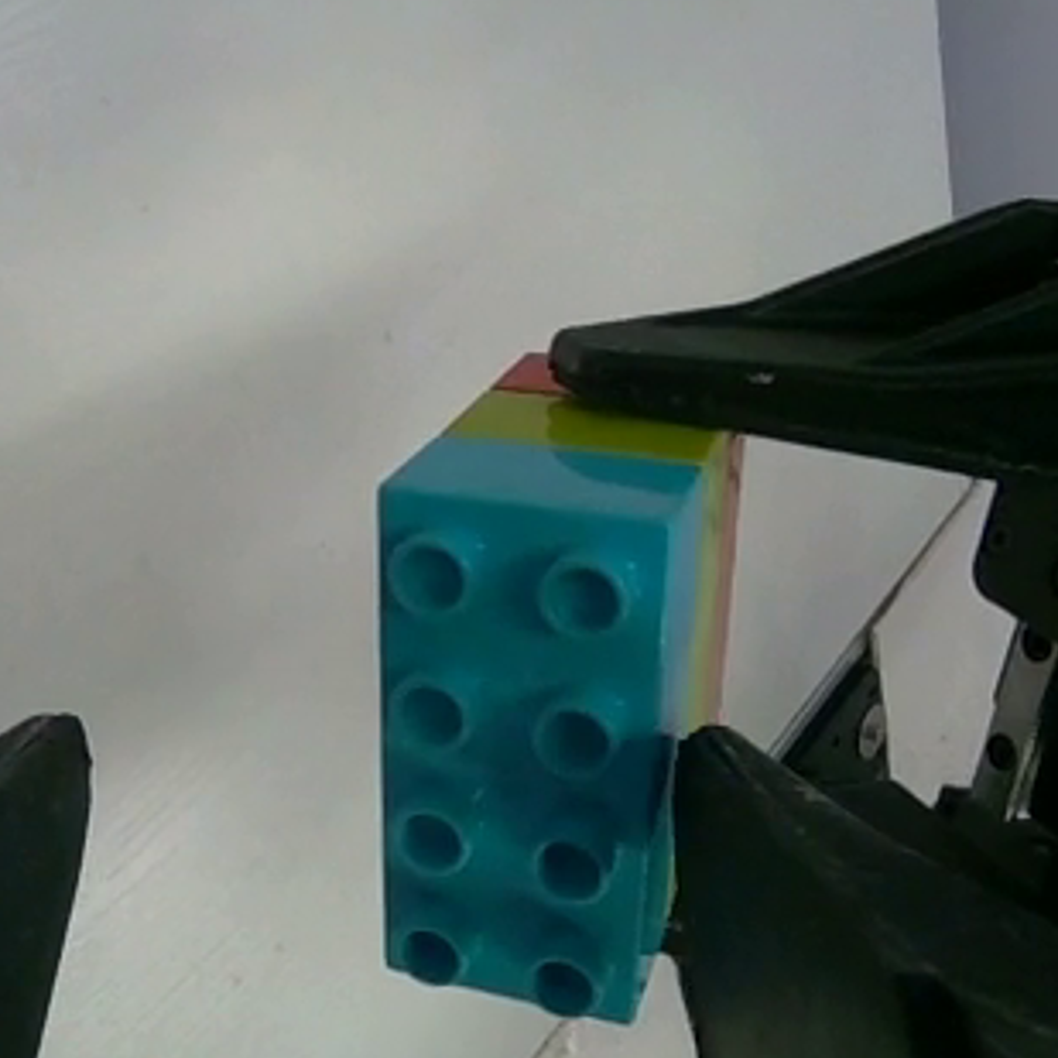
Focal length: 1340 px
the teal-blue brick aperture needed (cm): 3.1
the teal-blue brick length (cm): 6.3
depth to the teal-blue brick (cm): 13.6
